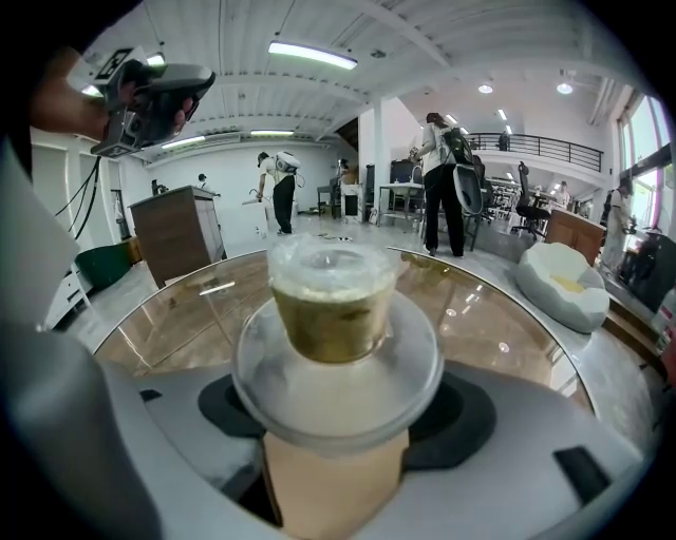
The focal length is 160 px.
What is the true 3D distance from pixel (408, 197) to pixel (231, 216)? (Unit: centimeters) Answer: 291 cm
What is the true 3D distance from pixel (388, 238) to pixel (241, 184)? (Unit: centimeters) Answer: 512 cm
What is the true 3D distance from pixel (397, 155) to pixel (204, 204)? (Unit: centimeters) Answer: 427 cm
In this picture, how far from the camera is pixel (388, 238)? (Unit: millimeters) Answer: 2240 mm
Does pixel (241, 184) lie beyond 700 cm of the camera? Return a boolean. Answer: false
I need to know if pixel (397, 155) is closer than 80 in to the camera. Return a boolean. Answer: false
